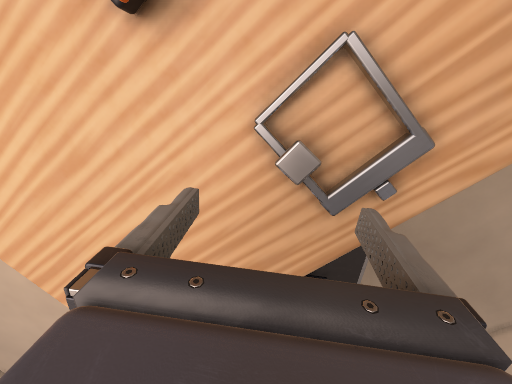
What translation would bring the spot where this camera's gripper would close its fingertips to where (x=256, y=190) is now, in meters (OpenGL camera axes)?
(-0.014, 0.015, -0.142)

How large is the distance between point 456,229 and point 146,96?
1.440 meters

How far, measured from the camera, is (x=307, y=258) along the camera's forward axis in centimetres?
33.9

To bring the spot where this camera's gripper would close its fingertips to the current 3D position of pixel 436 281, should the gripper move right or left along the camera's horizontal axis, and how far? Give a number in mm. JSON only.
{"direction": "right", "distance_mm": 59}

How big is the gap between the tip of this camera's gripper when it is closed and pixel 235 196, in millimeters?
154

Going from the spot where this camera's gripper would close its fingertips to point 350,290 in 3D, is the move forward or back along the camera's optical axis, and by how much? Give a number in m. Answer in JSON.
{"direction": "back", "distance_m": 0.092}

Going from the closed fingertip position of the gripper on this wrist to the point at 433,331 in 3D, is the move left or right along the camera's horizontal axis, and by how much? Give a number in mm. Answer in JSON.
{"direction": "right", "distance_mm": 31}

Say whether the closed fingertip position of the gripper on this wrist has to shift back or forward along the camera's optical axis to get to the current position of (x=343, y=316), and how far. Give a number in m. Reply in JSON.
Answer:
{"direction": "back", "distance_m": 0.101}

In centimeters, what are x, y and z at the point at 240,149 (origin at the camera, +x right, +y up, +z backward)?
(-1.9, 5.2, -28.5)

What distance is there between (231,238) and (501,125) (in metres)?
0.341

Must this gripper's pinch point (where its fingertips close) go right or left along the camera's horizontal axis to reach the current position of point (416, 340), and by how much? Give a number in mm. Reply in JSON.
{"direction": "right", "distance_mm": 25}

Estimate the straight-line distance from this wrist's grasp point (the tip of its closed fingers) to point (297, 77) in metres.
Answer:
0.151

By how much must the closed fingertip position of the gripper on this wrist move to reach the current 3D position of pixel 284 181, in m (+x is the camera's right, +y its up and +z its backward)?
(0.022, 0.026, -0.133)

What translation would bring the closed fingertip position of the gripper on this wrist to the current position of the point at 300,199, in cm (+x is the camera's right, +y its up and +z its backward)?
(4.4, 0.3, -14.1)

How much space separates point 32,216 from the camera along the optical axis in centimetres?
35.7

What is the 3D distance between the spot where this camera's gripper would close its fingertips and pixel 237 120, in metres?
0.150

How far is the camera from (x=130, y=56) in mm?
255

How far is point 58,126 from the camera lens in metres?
0.295

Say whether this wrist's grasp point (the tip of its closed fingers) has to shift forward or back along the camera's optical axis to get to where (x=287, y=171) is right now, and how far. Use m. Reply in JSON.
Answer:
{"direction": "forward", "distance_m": 0.103}

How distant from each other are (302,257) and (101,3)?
0.382 m
